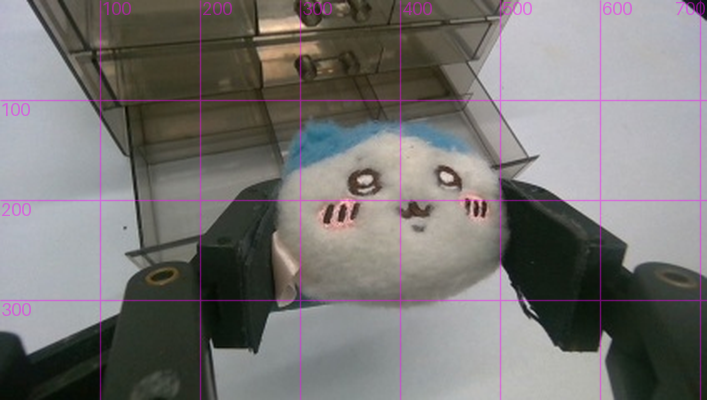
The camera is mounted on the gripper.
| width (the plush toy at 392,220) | 5 cm. |
